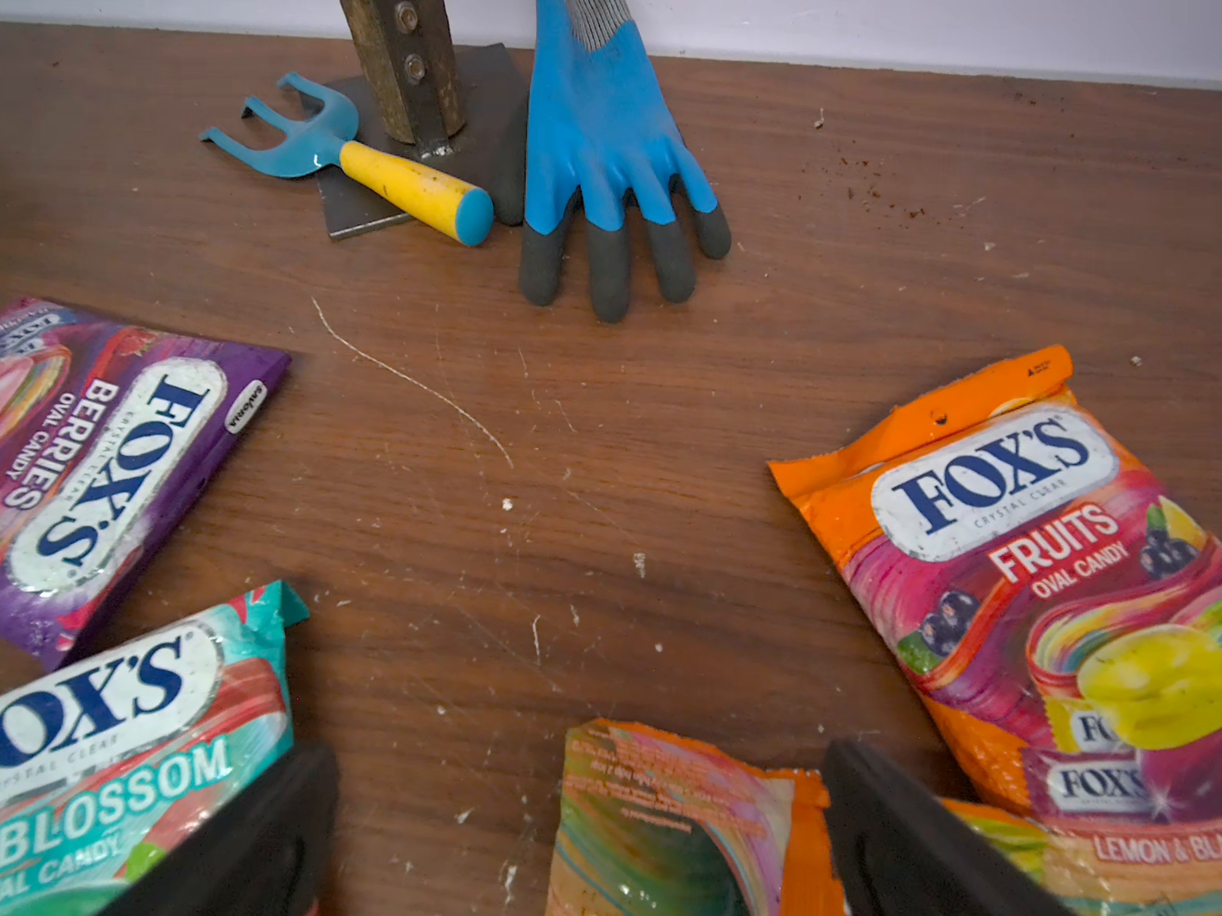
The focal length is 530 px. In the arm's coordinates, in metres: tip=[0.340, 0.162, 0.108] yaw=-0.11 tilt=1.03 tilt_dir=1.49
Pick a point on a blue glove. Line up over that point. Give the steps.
Blue glove: at (609, 154)
Spot straight below the gripper: (570, 798)
Gap right in the picture ~ 0.022 m
Gap up in the picture ~ 0.279 m
Picture right, in the arm's axes = (cos(yaw), sin(yaw)) = (cos(-0.11), sin(-0.11)) = (0.994, -0.110)
Picture up, in the arm's axes = (-sin(yaw), cos(yaw)) = (0.110, 0.994)
Move = gap right * picture right + gap up * picture up = 0.022 * (0.994, -0.110) + 0.279 * (0.110, 0.994) = (0.053, 0.275) m
New position = tip + move = (0.340, 0.162) + (0.053, 0.275) = (0.393, 0.437) m
Distance to move = sqrt(0.053**2 + 0.275**2) = 0.280 m
Lined up before the move (within 0.02 m)? 0.280 >= 0.02, so no
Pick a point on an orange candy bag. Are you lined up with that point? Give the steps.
Orange candy bag: at (1085, 638)
Spot straight below the gripper: (570, 798)
Gap right in the picture ~ 0.167 m
Gap up in the picture ~ 0.043 m
Picture right, in the arm's axes = (cos(yaw), sin(yaw)) = (cos(-0.11), sin(-0.11)) = (0.994, -0.110)
Picture up, in the arm's axes = (-sin(yaw), cos(yaw)) = (0.110, 0.994)
Move = gap right * picture right + gap up * picture up = 0.167 * (0.994, -0.110) + 0.043 * (0.110, 0.994) = (0.171, 0.024) m
New position = tip + move = (0.340, 0.162) + (0.171, 0.024) = (0.511, 0.186) m
Distance to move = sqrt(0.171**2 + 0.024**2) = 0.173 m
Lined up (within 0.02 m)? 0.173 >= 0.02, so no
